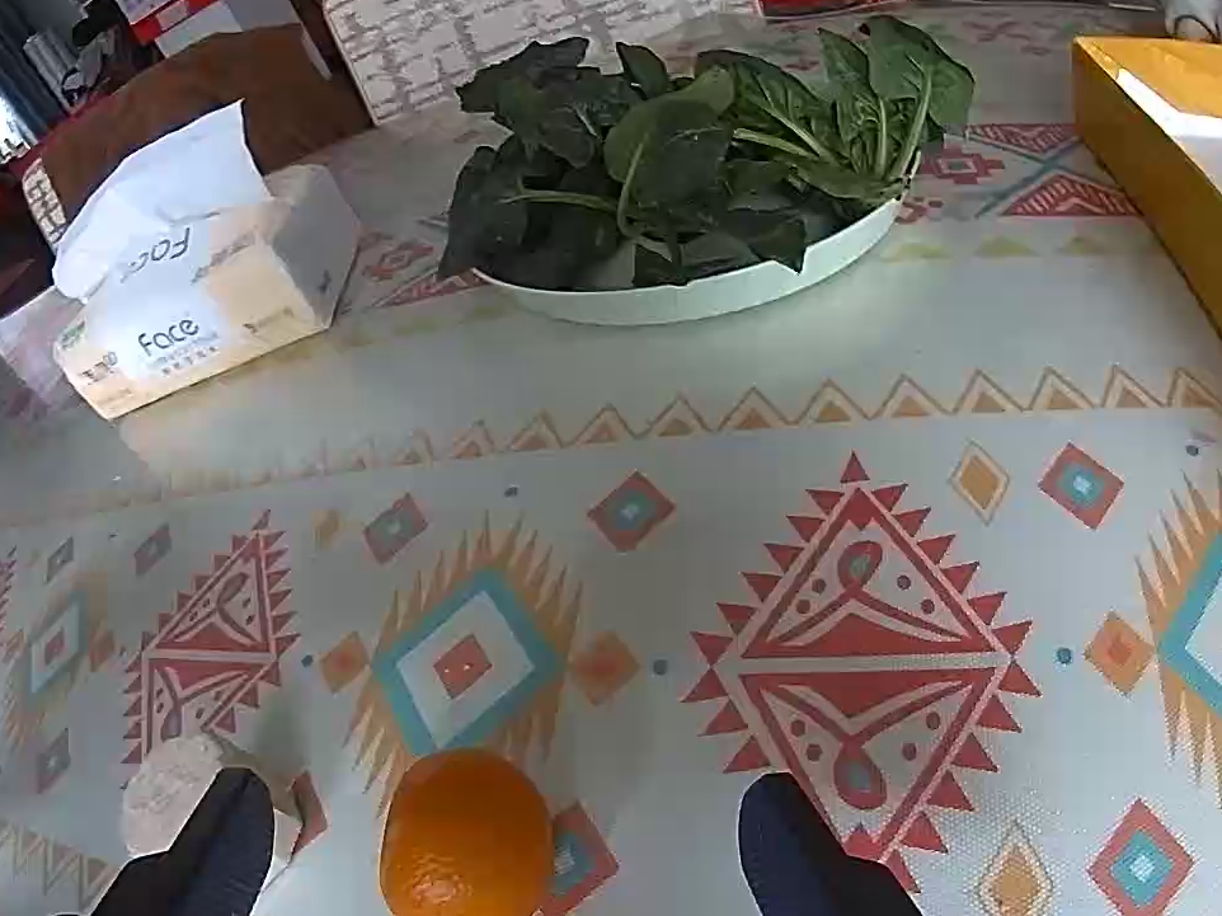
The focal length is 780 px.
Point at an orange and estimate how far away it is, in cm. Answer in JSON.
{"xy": [466, 846], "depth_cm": 12.5}
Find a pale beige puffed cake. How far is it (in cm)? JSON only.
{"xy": [170, 795], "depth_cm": 15.8}
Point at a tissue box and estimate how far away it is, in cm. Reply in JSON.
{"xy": [205, 292], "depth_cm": 29.8}
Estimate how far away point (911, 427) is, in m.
0.174
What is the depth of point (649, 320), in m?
0.229
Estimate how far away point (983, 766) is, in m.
0.123
